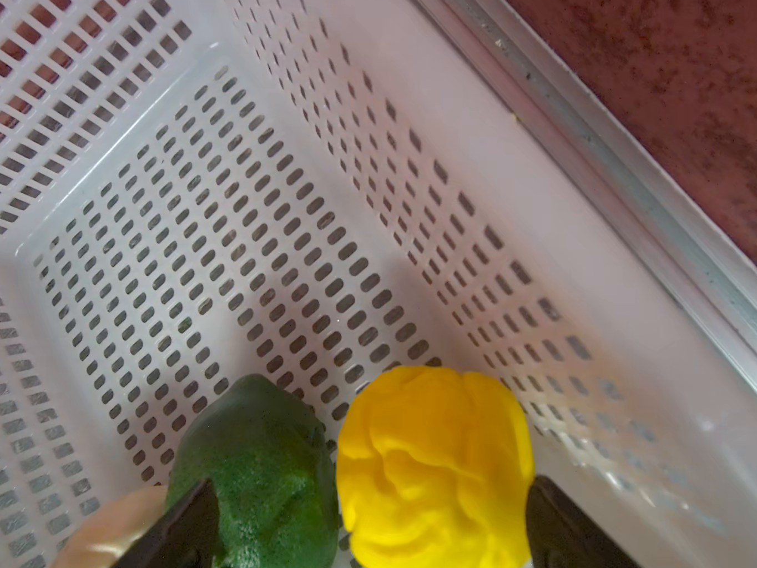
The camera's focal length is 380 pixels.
the beige fruit at pixel (87, 547) forward separation from the jaw tips along the gripper's pointing direction (m): 0.03
horizontal and vertical fingertip correction for the beige fruit at pixel (87, 547) (m; positive means left and up): 0.11, -0.06
